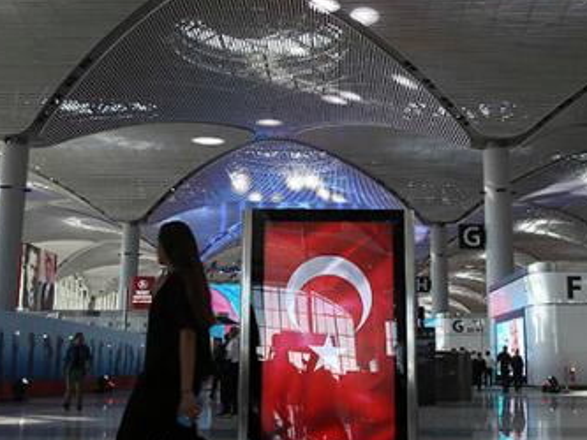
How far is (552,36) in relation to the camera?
81.5ft

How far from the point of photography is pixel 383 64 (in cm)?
2728

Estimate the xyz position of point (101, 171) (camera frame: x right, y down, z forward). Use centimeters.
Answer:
(-928, -235, 4195)

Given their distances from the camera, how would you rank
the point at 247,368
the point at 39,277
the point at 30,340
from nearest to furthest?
the point at 247,368 < the point at 30,340 < the point at 39,277

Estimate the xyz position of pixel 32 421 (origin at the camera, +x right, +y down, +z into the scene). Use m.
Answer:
(-4.05, 3.14, 13.53)

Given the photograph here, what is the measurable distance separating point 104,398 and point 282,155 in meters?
20.0

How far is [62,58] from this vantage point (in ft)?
87.5

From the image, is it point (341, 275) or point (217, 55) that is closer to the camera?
point (341, 275)

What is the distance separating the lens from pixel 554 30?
24492 mm

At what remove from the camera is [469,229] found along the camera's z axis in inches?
1322

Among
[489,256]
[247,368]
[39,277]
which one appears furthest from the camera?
[39,277]

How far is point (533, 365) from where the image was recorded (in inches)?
1214

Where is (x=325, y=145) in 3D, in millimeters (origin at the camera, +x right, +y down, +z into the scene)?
(1445, -3393, 38886)

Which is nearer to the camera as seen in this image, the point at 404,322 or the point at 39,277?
the point at 404,322

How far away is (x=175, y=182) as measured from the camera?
144 ft

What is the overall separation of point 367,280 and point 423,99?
83.8ft

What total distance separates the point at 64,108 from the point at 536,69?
1598 cm

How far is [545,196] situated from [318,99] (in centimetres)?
2320

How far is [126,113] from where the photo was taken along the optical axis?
31986mm

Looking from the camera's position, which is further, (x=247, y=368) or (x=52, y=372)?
(x=52, y=372)

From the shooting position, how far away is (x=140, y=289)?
4539cm

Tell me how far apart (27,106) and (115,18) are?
6469mm

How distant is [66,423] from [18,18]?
1485 centimetres
